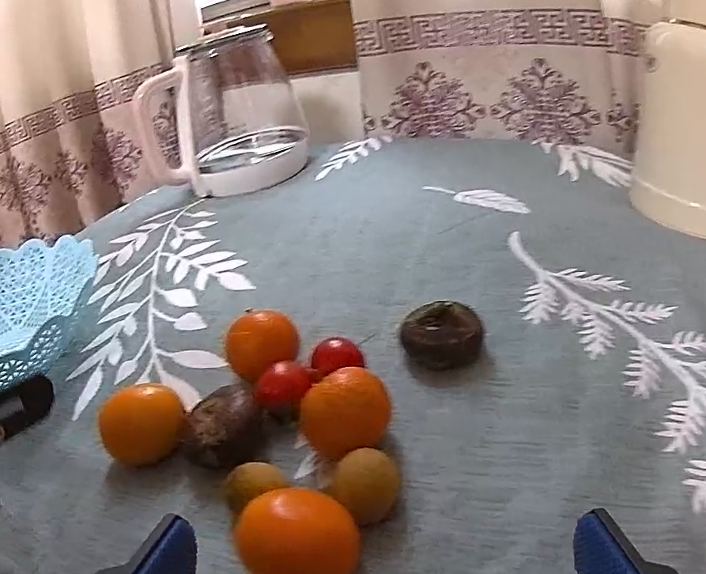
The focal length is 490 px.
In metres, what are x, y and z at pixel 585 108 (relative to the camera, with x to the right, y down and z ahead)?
(0.289, -0.243, 0.550)

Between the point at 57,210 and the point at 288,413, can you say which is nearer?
the point at 288,413

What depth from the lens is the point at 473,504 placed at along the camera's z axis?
0.168 metres

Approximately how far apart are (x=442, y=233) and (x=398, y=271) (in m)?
0.061

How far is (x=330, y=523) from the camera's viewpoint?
144mm

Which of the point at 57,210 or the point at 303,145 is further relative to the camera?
the point at 57,210

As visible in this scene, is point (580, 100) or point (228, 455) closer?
point (228, 455)

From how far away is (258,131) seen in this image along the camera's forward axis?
57.0cm

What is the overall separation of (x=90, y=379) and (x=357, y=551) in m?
0.219

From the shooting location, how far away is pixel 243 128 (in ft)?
1.840

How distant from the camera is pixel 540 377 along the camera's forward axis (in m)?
0.223

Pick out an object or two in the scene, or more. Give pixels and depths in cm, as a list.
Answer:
- cream thermos (702,103): 29.9 cm

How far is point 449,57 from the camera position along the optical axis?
0.604m

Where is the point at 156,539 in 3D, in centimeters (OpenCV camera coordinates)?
(-4.4, 5.2, 8.9)

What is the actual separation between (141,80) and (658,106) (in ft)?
2.358

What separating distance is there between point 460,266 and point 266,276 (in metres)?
0.137

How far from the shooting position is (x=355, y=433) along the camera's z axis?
0.183m

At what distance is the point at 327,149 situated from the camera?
627 millimetres
